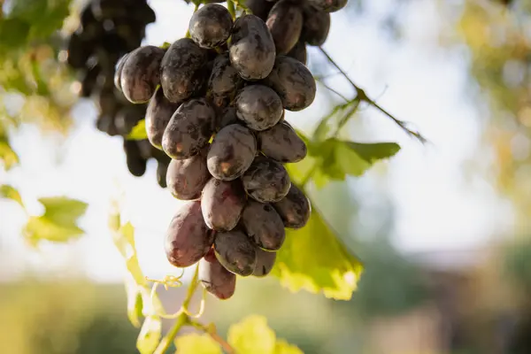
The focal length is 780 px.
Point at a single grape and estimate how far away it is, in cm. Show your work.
Pixel: (188, 236)
Endpoints: (181, 266), (195, 201)
Apparent size = sqrt((195 - 181)^2 + (266 - 201)^2) = 66 px
Actual size ≈ 2.6 cm
Distance from the camera = focal length * actual size / apparent size = 780 * 2.6 / 66 = 30.7 cm
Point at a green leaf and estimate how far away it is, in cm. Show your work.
Pixel: (317, 261)
Endpoints: (286, 240), (355, 288)
Apparent size = sqrt((355 - 286)^2 + (288 - 240)^2) = 84 px
Actual size ≈ 4.5 cm
Distance from the camera = focal length * actual size / apparent size = 780 * 4.5 / 84 = 41.8 cm
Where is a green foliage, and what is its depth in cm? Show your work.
Pixel: (56, 221)
Endpoints: (25, 237), (86, 204)
Apparent size = sqrt((86 - 25)^2 + (237 - 204)^2) = 69 px
Actual size ≈ 3.9 cm
Distance from the camera = focal length * actual size / apparent size = 780 * 3.9 / 69 = 44.1 cm
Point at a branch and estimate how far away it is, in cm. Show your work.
Pixel: (372, 102)
Endpoints: (319, 49), (425, 142)
Apparent size = sqrt((425 - 319)^2 + (142 - 49)^2) = 141 px
Actual size ≈ 6.6 cm
Distance from the camera = focal length * actual size / apparent size = 780 * 6.6 / 141 = 36.5 cm
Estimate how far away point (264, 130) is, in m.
0.30
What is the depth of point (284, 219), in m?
0.31
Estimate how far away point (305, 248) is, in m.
0.41
